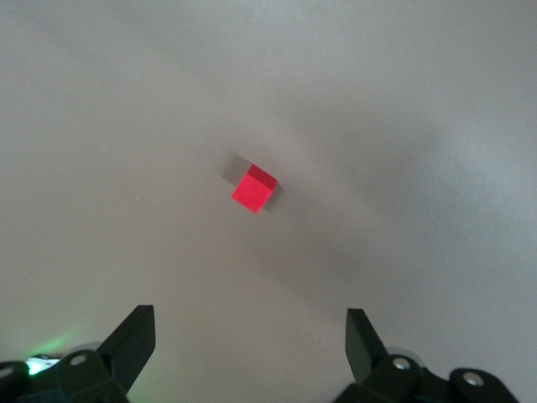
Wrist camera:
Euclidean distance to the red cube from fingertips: 7.8 inches
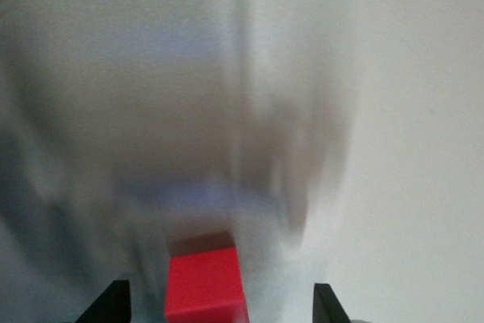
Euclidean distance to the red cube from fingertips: 1.4 inches
